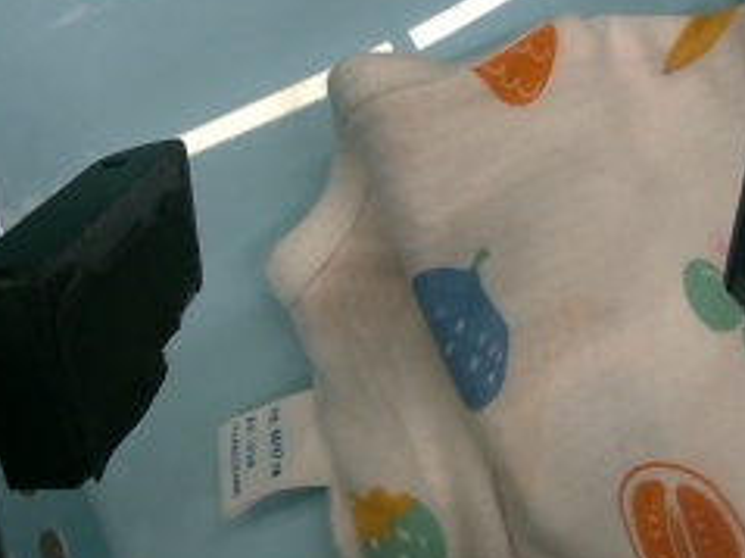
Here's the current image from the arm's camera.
Tell me how wide the small white tag is. Give it in cm. Number only.
=> 2.2
Tell me how far it is between the small white tag at (272, 456) and the fruit-print cloth at (575, 428). Give it in cm. Number only.
=> 6.3
